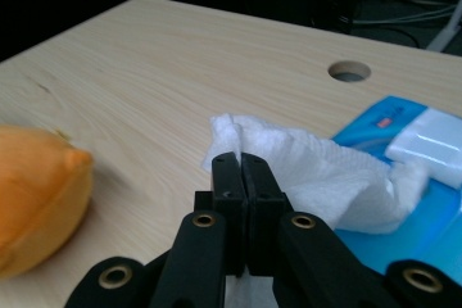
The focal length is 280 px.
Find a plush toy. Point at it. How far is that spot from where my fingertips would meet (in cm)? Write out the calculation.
Where the fingertips would meet: pixel (230, 170), depth ~ 11.2 cm
Plush toy: pixel (1, 198), depth ~ 17.9 cm
Ahead = object depth - fingertip depth = 17.9 - 11.2 = 6.7 cm
Right of the fingertips ~ -14.3 cm
Down from the fingertips ~ 2.2 cm
Distance = sqrt(ahead**2 + right**2 + down**2) = sqrt(6.7**2 + (-14.3)**2 + 2.2**2) = 15.9 cm
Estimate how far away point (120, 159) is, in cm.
30.9
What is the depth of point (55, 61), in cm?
51.2
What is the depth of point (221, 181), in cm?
8.5
